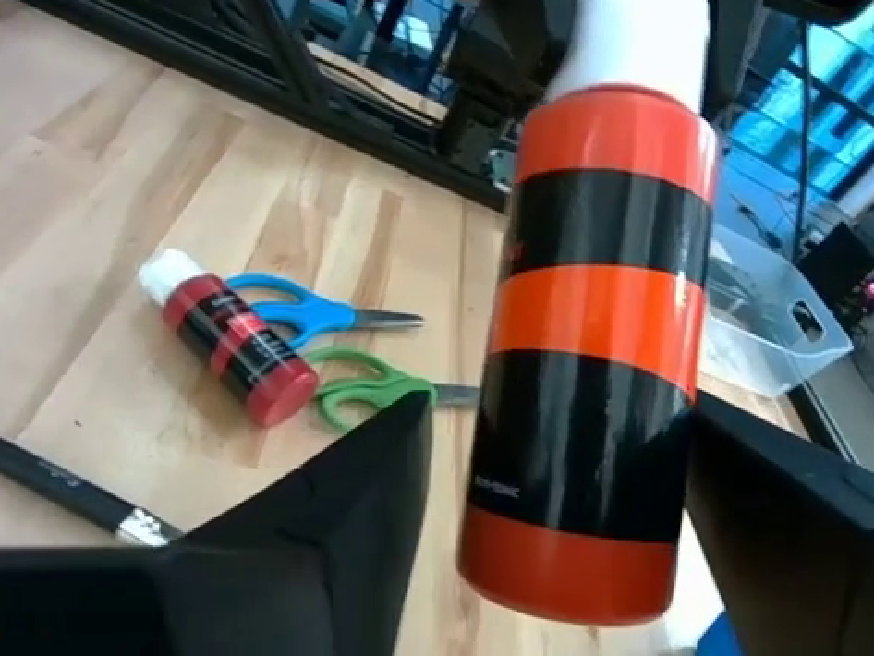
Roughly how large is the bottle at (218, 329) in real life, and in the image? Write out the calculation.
Actual size ≈ 10.2 cm
Opposite edges: (149, 261), (298, 409)
Size in pixels = √((298 − 149)² + (409 − 261)²) = 210 px
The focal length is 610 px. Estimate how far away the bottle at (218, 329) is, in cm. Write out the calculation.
Distance = focal length × actual size ÷ size in pixels = 610 × 10.2 ÷ 210 = 29.6 cm
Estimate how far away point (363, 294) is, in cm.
38.6
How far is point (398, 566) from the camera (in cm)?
8.4
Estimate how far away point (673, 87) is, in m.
0.093
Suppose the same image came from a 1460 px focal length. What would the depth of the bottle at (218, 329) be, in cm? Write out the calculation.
Distance = focal length × actual size ÷ size in pixels = 1460 × 10.2 ÷ 210 = 70.9 cm
